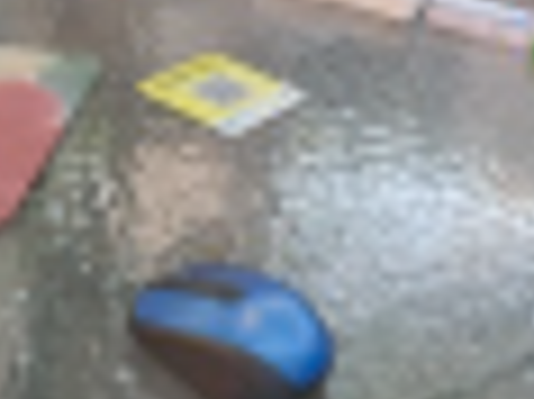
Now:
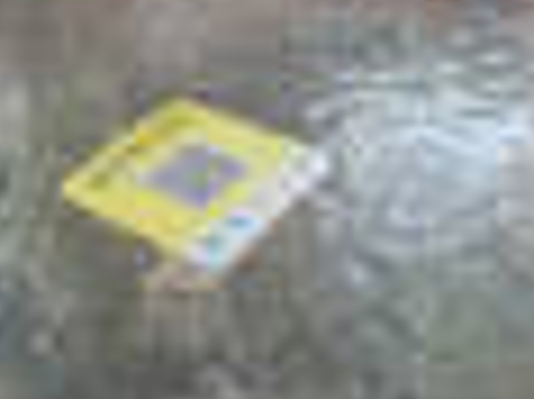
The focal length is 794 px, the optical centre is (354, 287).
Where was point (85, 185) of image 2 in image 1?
[154, 86]
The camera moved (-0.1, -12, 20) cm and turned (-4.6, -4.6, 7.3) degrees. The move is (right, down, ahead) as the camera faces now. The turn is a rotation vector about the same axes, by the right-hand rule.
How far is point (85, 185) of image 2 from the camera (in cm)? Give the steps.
Same point in image 1: (154, 86)
Lens distortion: too large to triangulate
Estimated depth ≈ 31.7 cm
